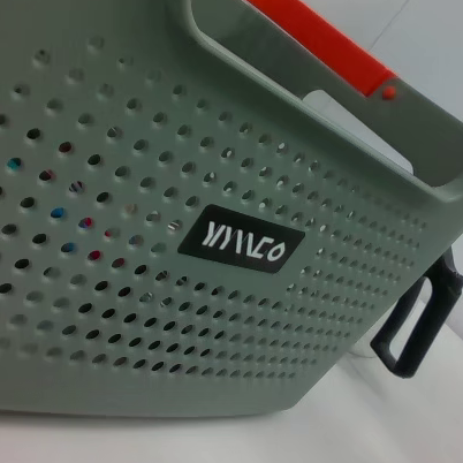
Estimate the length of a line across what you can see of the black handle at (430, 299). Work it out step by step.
Actual span ≈ 9.4 cm
Opposite edges: (387, 366), (454, 264)
Apparent span = √((454 - 387)² + (366 - 264)²) = 122 px
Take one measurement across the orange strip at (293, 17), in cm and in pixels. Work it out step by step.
Actual span ≈ 2.1 cm
Opposite edges: (284, 29), (304, 5)
Apparent span = √((304 - 284)² + (29 - 5)²) = 31 px
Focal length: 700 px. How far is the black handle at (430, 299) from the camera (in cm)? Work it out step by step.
Depth = focal length × actual span / apparent span = 700 × 9.4 / 122 = 53.9 cm
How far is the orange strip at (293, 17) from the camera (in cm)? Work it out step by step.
Depth = focal length × actual span / apparent span = 700 × 2.1 / 31 = 47.4 cm
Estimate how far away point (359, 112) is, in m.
0.463
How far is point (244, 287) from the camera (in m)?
0.278
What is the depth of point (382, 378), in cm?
58.0
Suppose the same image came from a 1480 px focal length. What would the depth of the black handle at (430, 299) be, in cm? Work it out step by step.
Depth = focal length × actual span / apparent span = 1480 × 9.4 / 122 = 114.0 cm
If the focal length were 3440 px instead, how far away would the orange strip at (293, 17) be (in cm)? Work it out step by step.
Depth = focal length × actual span / apparent span = 3440 × 2.1 / 31 = 233.0 cm
